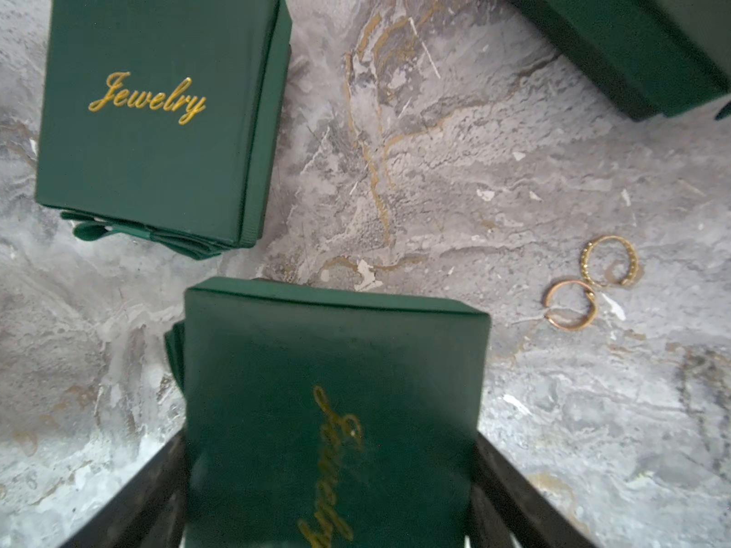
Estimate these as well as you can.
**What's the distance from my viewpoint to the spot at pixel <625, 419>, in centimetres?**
It's about 14.7 cm away.

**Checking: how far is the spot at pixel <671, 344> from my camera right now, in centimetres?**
Its depth is about 14.5 cm.

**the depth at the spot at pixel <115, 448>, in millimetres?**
It's 146 mm away.

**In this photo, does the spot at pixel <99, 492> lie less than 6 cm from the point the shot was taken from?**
Nope

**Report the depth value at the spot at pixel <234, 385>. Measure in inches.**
That's 3.2 in.

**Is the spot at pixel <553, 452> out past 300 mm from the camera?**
Nope

